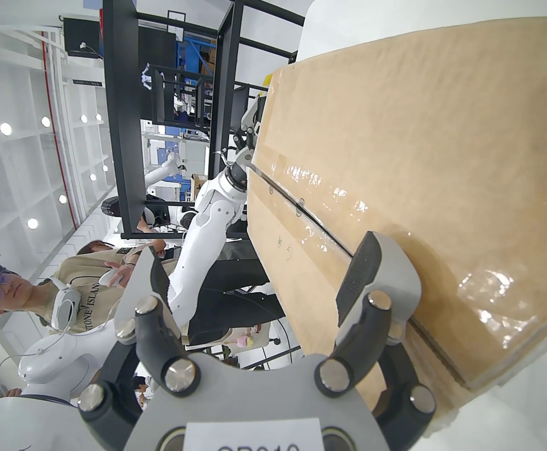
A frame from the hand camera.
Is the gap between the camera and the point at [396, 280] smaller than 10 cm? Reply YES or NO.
YES.
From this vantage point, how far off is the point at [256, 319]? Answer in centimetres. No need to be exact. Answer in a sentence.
The distance between the lens and the point at [256, 319] is 93 cm.
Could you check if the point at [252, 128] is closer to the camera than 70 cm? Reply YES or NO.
YES.
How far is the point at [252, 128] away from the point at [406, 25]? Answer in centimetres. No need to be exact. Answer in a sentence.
Taking depth into account, the point at [252, 128] and the point at [406, 25] are 25 cm apart.
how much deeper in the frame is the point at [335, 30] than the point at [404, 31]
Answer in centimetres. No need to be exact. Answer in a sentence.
The additional distance from the camera to the point at [335, 30], beyond the point at [404, 31], is 13 cm.
